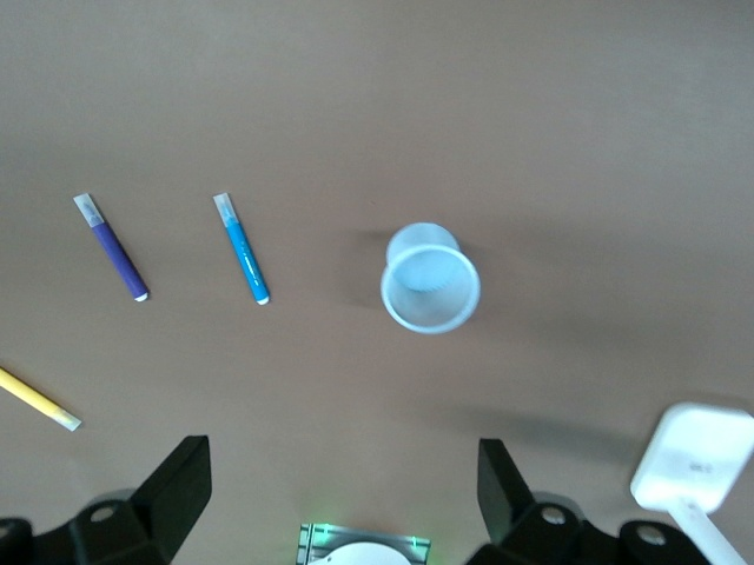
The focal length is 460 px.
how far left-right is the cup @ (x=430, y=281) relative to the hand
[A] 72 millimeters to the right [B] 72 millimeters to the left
A
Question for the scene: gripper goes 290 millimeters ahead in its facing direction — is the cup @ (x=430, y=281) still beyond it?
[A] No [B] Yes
B
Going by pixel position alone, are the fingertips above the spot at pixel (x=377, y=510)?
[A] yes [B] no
A
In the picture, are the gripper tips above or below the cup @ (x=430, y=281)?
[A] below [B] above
A
